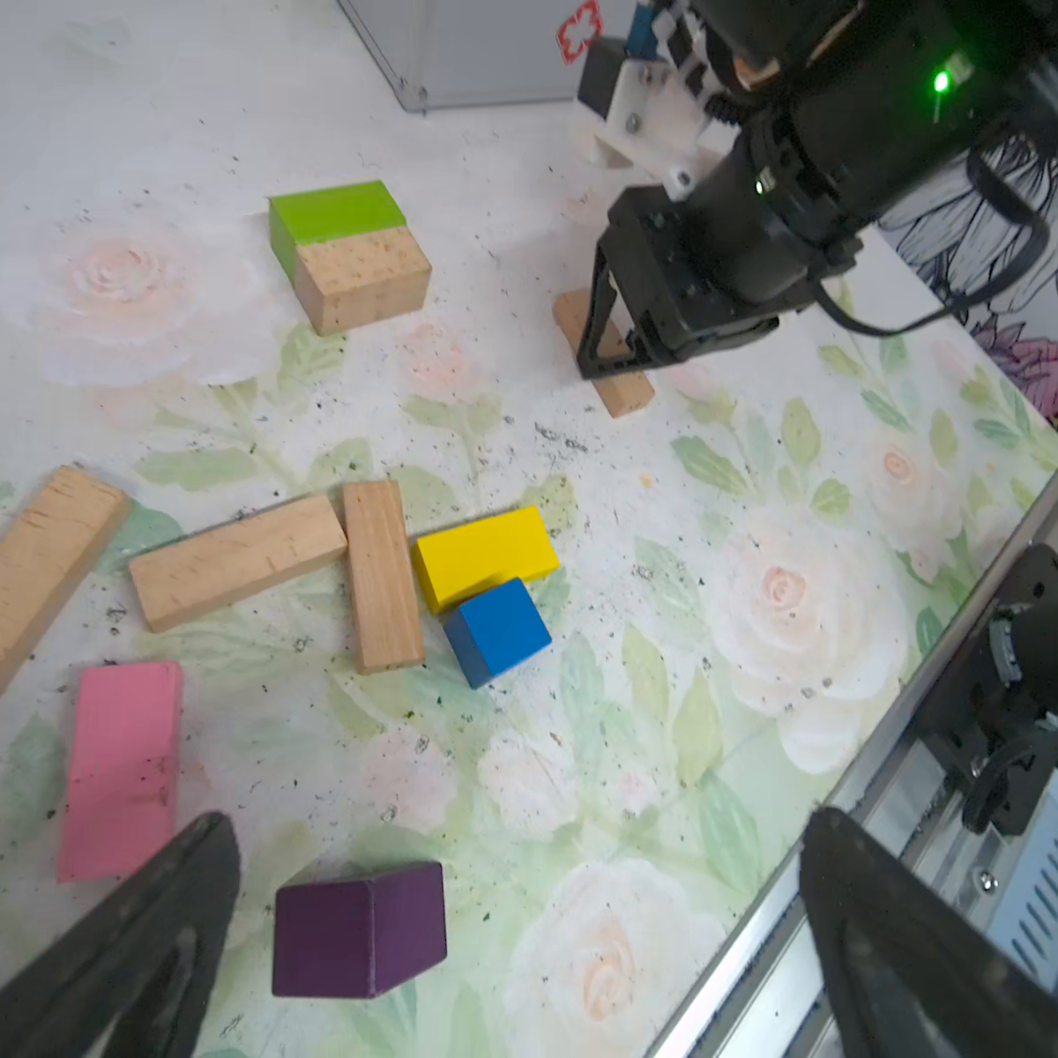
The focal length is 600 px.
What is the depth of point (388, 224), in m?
0.30
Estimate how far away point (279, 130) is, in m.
0.35
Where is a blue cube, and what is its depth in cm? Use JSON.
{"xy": [495, 629], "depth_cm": 23.7}
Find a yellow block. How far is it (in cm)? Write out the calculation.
Location: (477, 556)
Edge pixels: (419, 579), (546, 535)
Span in the image = √((546 - 419)² + (579 - 535)²) = 134 px
Real span ≈ 6.2 cm
Depth = focal length · real span / span in the image = 600 · 6.2 / 134 = 27.8 cm
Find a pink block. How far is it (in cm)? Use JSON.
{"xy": [124, 762], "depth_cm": 19.3}
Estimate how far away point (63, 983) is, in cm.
6.1
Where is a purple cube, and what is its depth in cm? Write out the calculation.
Location: (360, 935)
Edge pixels: (275, 938), (445, 927)
Span in the image = √((445 - 275)² + (938 - 927)²) = 170 px
Real span ≈ 5.6 cm
Depth = focal length · real span / span in the image = 600 · 5.6 / 170 = 19.8 cm
